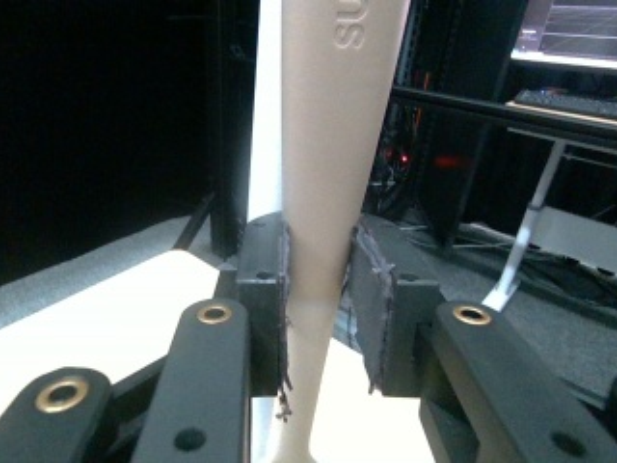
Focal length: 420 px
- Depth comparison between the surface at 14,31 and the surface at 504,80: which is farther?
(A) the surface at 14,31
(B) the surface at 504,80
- B
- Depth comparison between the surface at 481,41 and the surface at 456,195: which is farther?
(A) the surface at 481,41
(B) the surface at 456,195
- B
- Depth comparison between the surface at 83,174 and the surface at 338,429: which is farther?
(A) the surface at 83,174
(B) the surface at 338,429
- A
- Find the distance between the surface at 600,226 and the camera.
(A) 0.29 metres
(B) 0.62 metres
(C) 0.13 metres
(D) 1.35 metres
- D
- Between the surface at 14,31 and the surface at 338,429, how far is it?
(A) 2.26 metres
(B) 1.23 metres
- B
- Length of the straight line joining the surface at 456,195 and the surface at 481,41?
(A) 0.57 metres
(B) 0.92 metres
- A
